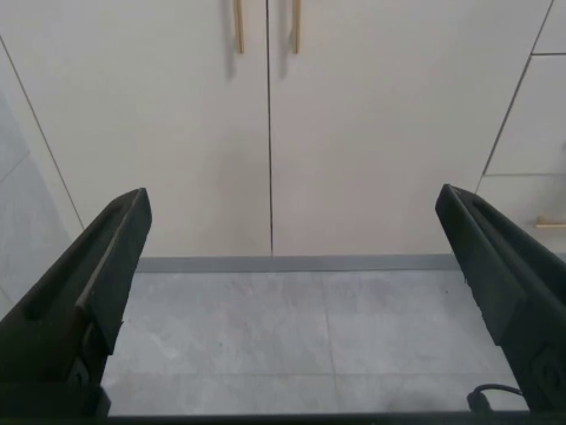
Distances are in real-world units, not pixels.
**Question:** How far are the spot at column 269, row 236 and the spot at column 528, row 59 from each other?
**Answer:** approx. 0.575 metres

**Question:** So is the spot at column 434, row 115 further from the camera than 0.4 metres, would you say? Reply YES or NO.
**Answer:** YES

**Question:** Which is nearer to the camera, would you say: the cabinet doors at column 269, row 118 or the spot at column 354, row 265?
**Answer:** the cabinet doors at column 269, row 118

